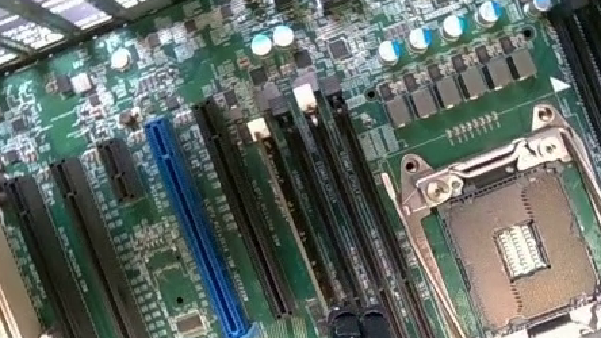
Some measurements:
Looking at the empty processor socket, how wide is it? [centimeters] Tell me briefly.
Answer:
About 4.8 cm across.
